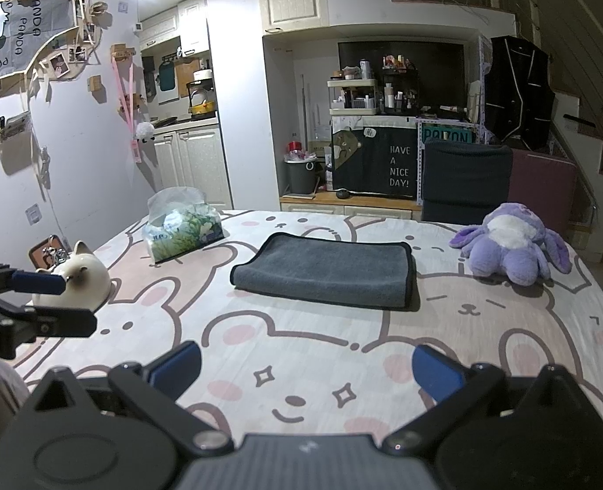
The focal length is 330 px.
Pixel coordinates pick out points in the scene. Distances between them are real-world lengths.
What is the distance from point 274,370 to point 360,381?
10.8 centimetres

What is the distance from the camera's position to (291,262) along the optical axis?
59.6cm

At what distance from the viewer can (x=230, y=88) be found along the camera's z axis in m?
2.19

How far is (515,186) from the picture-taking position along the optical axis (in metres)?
1.60

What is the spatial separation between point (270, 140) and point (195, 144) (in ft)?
2.29

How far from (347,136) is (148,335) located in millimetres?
2041

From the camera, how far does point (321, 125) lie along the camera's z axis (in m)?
2.58

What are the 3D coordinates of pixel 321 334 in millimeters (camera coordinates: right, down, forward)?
(28, 123, 438)

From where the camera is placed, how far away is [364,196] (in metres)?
2.35

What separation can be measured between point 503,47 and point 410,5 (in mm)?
613

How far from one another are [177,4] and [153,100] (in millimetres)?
1227

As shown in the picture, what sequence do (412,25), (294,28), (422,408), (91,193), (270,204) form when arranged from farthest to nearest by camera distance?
(270,204)
(294,28)
(412,25)
(91,193)
(422,408)

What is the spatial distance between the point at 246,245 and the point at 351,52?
2.15 m

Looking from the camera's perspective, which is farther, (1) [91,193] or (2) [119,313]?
(1) [91,193]

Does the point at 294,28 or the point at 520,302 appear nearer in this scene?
the point at 520,302

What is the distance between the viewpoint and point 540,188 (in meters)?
1.54

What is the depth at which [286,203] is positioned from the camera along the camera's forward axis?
8.225 ft

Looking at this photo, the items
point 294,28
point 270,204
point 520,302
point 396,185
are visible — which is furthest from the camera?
point 270,204

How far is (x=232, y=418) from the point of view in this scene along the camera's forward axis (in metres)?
0.32

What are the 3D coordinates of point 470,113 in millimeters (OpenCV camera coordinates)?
(1176, -949, 1957)

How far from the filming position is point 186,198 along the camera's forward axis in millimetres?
711

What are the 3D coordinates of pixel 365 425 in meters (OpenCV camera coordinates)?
(0.067, 0.188, 0.301)

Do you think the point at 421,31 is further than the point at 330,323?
Yes
